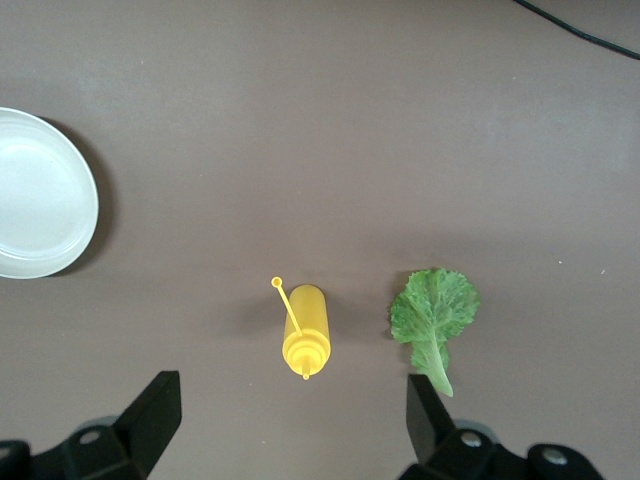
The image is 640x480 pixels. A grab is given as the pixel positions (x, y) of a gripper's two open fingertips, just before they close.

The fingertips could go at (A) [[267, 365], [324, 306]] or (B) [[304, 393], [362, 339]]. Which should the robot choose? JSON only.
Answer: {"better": "A", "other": "misses"}

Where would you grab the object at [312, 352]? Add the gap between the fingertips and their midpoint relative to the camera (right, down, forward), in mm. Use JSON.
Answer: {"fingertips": [[279, 316], [334, 357]], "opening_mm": 70, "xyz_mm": [-15, 95, 385]}

